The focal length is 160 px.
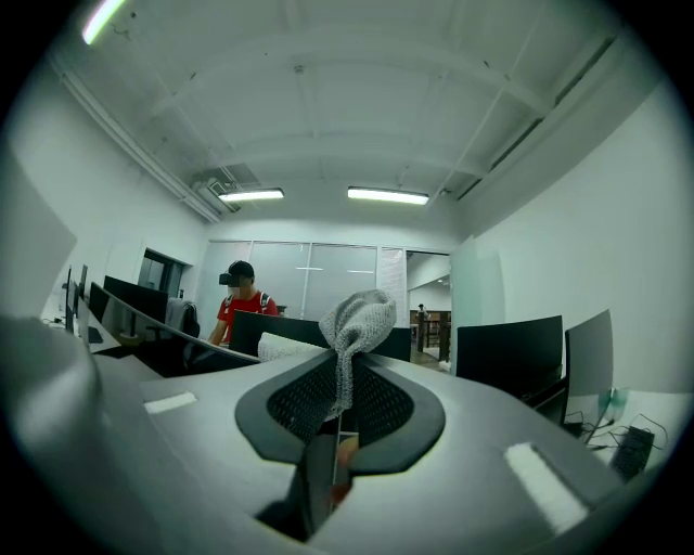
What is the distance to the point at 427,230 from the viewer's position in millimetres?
2886

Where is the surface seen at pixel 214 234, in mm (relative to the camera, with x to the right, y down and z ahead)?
(-2869, -780, 2937)

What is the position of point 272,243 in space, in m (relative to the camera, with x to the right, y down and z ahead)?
(-1.371, -0.507, 2.861)

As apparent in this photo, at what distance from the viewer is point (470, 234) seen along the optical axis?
2616mm

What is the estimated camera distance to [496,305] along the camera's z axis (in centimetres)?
177.4

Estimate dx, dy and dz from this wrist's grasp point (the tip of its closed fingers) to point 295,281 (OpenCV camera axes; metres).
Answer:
(-0.859, 0.127, 2.586)

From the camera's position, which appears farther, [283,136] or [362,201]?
[362,201]

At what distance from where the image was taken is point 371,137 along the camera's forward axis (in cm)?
202.8

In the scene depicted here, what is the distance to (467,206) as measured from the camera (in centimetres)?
271.2

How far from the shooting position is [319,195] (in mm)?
3056

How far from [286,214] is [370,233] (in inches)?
65.09

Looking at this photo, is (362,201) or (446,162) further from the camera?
(362,201)

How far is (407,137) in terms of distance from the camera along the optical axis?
190.7 cm

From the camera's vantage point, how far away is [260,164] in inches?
99.71

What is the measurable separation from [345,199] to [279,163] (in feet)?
4.66

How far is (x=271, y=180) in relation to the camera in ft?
9.74

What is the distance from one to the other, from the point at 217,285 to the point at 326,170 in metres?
3.03

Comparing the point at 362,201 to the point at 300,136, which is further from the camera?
the point at 362,201

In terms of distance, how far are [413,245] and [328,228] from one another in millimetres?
1586

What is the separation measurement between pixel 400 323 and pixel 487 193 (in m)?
2.68

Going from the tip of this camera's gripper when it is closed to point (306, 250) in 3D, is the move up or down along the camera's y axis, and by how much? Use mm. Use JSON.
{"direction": "up", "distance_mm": 401}

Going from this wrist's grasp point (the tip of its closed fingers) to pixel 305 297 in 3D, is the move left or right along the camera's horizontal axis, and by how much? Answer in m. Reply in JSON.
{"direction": "left", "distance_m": 0.676}

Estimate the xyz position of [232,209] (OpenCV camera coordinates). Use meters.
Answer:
(-2.421, -1.295, 2.948)

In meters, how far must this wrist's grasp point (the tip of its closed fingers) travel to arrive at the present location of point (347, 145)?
2.70

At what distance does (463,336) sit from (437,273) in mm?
2644
